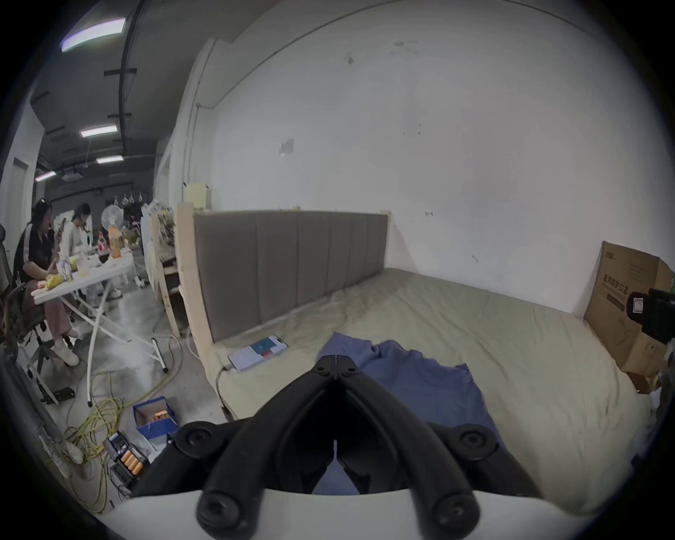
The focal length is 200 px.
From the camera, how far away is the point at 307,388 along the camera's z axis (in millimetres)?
75

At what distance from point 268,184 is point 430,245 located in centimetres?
173.1

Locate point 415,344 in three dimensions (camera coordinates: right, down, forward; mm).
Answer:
(225, 215, 530)

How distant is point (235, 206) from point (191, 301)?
246.7 cm

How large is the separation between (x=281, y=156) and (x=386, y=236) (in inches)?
54.90

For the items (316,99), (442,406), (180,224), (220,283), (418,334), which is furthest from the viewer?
(316,99)

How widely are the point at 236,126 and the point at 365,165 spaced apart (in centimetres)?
229.7

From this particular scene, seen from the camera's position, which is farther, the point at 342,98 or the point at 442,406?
the point at 342,98

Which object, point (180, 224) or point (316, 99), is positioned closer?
point (180, 224)

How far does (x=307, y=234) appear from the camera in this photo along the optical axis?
0.68 meters

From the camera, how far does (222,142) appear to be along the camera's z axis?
2421 millimetres

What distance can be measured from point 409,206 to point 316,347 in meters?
1.07

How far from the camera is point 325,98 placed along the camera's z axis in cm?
133.7

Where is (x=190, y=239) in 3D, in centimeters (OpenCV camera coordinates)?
(-33.7, -7.1, 37.3)

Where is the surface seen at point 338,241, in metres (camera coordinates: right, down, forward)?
(0.003, -0.123, 0.833)

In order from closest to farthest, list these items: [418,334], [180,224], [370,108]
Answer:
[180,224], [418,334], [370,108]

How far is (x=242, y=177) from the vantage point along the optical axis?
7.287ft

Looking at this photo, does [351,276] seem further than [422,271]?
No

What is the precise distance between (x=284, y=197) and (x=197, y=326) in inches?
66.18

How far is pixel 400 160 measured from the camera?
3.805 feet

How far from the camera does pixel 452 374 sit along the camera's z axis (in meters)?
0.39

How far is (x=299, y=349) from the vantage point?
0.49 m

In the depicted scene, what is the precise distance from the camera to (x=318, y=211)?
706 millimetres
